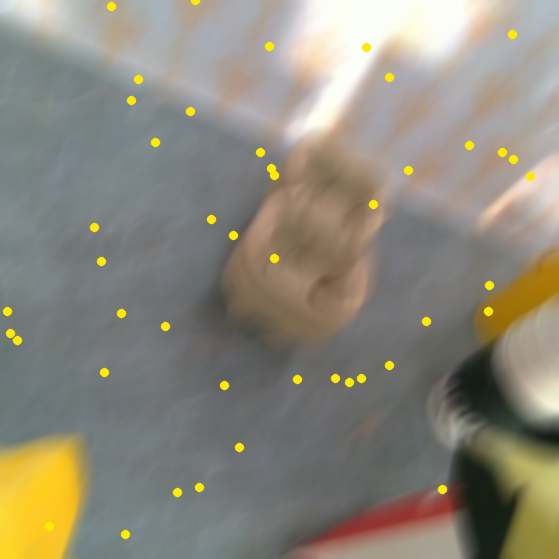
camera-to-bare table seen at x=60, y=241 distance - 15.0 inches.
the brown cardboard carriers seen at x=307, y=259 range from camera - 16.5 inches.
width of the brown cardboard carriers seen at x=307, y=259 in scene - 4.2 inches.
